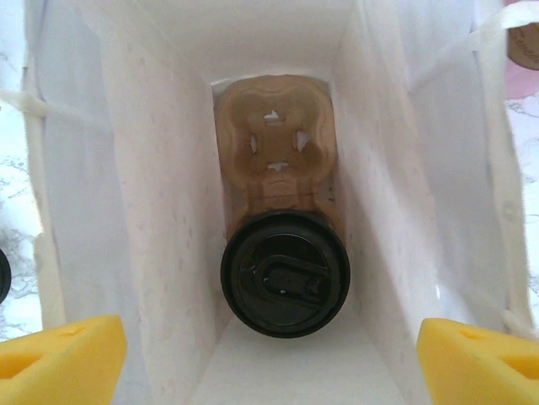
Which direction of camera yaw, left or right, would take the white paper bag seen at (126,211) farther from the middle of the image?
Right
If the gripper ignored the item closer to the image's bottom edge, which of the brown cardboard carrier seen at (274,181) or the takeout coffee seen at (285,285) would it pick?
The brown cardboard carrier
